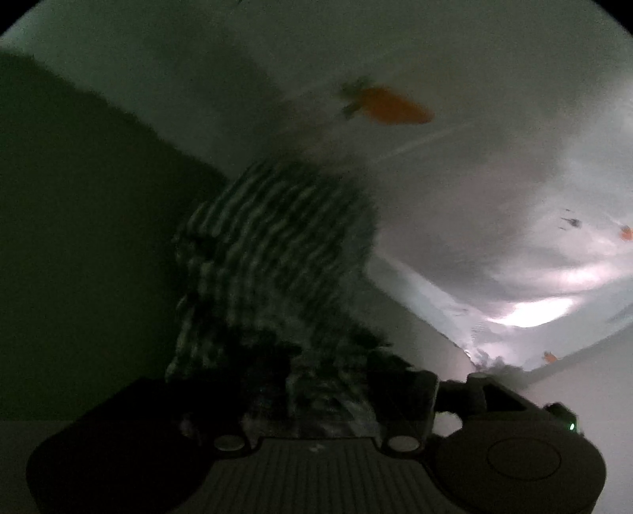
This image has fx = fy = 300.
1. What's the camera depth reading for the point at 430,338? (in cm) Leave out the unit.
46.4
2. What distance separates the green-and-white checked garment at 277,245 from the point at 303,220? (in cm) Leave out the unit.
2.7
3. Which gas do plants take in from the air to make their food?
Carbon dioxide
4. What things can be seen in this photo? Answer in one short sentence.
A dark gripper, a checked cloth, a pale carrot-printed sheet and a dark green area on the left.
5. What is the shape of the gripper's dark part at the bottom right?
Rounded, like an oval
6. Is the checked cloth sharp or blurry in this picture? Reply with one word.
Blurry
